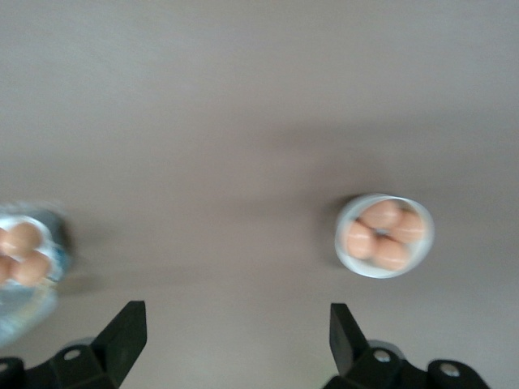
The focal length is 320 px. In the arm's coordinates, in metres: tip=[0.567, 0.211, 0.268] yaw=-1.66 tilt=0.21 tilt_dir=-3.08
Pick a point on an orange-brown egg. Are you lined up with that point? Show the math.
Orange-brown egg: pixel (383, 215)
Where the gripper would land: (244, 176)
Gap right in the image ≈ 0.172 m
Gap up in the image ≈ -0.040 m
Image right, in the arm's axes = (cos(yaw), sin(yaw)) = (cos(-1.66), sin(-1.66)) = (-0.089, -0.996)
Image up, in the arm's axes = (-sin(yaw), cos(yaw)) = (0.996, -0.089)
Move = gap right × image right + gap up × image up = 0.172 × (-0.089, -0.996) + (-0.040) × (0.996, -0.089) = (-0.055, -0.168) m
Target = tip + move = (0.567, 0.211) + (-0.055, -0.168) = (0.512, 0.043) m
Length of the move = √((-0.055)² + (-0.168)²) = 0.177 m
Lined up (within 0.02 m)? 0.177 ≥ 0.02, so no
